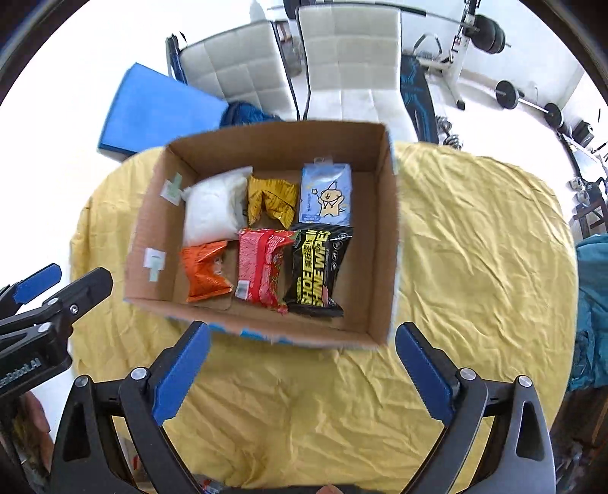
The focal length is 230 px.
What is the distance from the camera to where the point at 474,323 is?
262 mm

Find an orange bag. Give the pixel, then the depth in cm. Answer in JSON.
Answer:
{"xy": [205, 272], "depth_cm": 29.7}

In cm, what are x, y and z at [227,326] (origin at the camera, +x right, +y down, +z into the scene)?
(-7.2, 6.7, 21.5)

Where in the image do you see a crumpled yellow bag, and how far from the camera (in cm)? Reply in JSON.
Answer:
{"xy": [272, 200], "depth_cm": 30.1}

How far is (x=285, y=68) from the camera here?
626mm

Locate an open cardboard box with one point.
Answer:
(384, 236)

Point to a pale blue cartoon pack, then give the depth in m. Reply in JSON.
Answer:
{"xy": [327, 194], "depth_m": 0.292}

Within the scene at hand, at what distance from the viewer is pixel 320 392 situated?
277mm

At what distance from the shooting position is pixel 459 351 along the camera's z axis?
25.6 centimetres

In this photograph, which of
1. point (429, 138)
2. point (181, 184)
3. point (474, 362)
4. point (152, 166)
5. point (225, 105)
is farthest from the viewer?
point (429, 138)

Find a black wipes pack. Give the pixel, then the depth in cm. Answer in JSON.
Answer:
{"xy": [317, 270], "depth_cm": 27.8}

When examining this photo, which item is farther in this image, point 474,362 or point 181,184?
point 181,184

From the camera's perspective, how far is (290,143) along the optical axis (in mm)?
293

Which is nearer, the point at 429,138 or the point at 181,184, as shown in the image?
the point at 181,184

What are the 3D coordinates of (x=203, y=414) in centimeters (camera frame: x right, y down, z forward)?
(-15.6, 25.1, 29.0)

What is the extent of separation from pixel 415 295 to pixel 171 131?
2.449 feet

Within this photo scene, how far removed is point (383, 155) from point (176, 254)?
0.348 meters

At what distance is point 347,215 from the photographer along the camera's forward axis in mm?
278

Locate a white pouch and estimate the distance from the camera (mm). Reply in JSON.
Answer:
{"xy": [215, 213], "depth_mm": 300}

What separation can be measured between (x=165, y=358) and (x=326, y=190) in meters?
0.265

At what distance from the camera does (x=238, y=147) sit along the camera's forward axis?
30.7 centimetres

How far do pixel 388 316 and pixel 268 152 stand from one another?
27.1 cm

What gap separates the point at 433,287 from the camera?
0.944 ft
